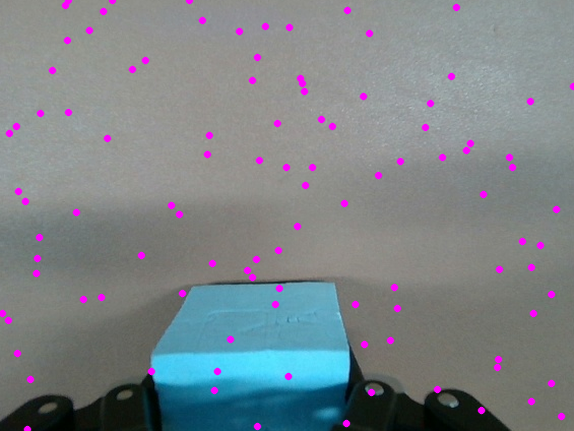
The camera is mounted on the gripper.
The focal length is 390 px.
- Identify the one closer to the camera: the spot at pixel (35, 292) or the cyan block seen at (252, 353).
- the cyan block seen at (252, 353)
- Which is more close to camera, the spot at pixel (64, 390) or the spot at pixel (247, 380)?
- the spot at pixel (247, 380)
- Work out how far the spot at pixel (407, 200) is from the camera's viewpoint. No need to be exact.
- about 179 mm
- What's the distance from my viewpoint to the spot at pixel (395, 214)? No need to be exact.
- about 179 mm
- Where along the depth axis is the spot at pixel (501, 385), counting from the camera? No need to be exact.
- about 192 mm
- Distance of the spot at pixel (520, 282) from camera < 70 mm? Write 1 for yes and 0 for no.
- 0
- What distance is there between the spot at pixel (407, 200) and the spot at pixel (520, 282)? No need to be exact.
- about 68 mm
